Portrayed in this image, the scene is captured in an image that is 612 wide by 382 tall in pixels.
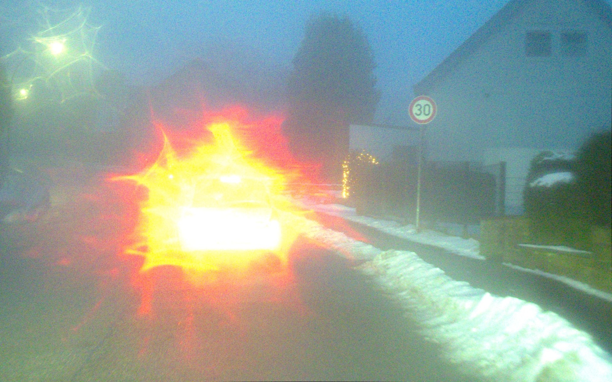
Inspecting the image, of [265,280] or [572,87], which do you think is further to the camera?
[572,87]

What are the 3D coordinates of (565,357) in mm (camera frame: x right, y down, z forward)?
(1755, 1140, 7321)

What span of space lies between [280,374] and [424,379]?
1059 millimetres

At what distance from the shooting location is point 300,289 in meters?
13.7

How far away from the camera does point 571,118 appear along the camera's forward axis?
3866cm

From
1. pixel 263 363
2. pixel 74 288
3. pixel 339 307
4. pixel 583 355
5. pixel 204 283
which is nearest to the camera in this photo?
pixel 583 355

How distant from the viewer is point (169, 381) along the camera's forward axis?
7873mm

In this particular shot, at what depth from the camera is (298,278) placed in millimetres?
15190

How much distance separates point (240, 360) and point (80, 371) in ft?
4.23

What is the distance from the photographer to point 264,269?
1602 cm

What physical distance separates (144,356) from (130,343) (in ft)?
2.69

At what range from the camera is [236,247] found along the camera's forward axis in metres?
16.0

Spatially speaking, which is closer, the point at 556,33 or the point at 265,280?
the point at 265,280

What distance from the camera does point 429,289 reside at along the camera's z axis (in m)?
12.6

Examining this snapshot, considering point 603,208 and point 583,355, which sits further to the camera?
point 603,208

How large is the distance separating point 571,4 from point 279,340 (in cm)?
3164

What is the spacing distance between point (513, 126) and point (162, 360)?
3157cm

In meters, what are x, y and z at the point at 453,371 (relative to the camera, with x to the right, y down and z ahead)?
(1.13, 1.39, 8.28)

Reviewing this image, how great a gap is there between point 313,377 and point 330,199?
1204 inches

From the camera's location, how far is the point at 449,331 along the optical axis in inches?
390

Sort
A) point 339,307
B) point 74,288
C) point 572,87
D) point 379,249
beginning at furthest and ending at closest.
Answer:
1. point 572,87
2. point 379,249
3. point 74,288
4. point 339,307

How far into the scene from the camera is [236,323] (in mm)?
10643

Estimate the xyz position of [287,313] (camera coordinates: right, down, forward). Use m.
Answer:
(-0.18, 1.31, 11.37)
